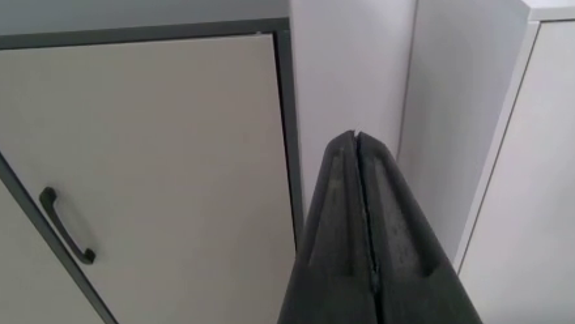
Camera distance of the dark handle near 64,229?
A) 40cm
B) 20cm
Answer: A
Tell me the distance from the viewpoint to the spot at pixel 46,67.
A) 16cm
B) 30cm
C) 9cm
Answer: B
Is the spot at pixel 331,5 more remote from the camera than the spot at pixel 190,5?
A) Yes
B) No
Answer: A
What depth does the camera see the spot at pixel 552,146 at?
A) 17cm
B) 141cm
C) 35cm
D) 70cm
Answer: C
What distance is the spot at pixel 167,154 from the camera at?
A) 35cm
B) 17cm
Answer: A
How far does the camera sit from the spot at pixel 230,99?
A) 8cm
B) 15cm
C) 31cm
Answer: C
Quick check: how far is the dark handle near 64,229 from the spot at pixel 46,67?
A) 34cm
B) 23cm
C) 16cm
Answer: C
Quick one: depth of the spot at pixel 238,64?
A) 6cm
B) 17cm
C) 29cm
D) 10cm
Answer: C
